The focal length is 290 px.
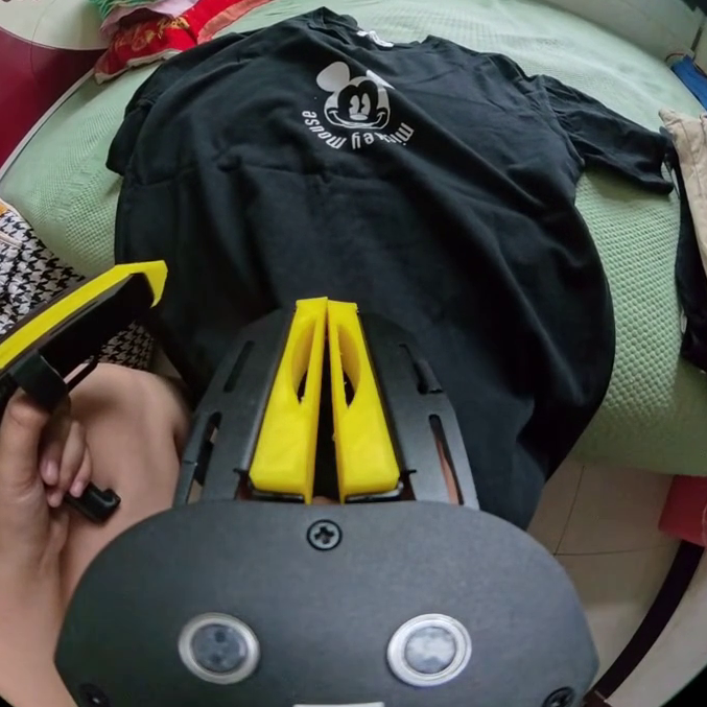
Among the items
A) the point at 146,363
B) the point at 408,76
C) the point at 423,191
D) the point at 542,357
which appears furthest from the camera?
the point at 146,363

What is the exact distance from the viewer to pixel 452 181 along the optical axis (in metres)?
0.232

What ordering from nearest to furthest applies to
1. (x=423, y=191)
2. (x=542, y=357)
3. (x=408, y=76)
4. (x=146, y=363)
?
(x=542, y=357), (x=423, y=191), (x=408, y=76), (x=146, y=363)

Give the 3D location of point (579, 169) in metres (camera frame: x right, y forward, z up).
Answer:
(0.256, 0.226, 0.190)

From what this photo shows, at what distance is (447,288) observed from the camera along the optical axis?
213mm

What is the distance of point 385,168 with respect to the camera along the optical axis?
23.7 centimetres

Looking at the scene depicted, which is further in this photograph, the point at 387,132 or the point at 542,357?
the point at 387,132

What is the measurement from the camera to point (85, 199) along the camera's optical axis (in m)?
0.271

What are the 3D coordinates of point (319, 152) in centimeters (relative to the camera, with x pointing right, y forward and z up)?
(-3.3, 24.6, 19.8)

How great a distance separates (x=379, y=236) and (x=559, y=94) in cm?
38.4

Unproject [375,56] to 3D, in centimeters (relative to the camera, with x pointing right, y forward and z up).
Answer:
(3.8, 26.9, 40.1)

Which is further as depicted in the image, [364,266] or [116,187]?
[116,187]

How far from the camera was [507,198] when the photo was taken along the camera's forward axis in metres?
0.223

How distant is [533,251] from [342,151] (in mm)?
204

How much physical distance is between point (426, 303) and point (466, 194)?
11.3 centimetres

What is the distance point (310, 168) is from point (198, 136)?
149 mm

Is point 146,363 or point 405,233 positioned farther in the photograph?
point 146,363

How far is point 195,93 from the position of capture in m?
0.244

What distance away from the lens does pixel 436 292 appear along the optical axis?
0.214 meters

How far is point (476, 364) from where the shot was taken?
20.3 centimetres

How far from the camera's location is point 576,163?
22.5 cm

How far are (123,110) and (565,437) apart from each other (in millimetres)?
813

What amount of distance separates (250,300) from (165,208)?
0.509ft
